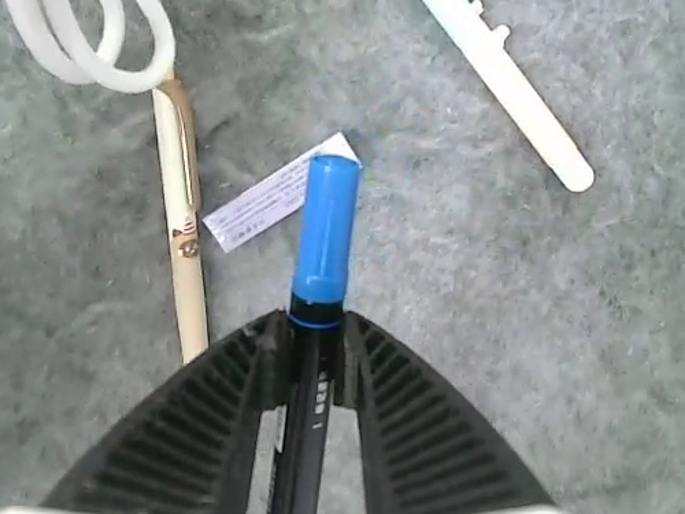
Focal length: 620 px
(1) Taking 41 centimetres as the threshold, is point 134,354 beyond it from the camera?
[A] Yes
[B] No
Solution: B
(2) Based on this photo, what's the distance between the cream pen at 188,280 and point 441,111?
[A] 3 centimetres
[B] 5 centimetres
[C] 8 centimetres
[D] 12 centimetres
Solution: D
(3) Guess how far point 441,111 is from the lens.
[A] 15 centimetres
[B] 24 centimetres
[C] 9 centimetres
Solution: B
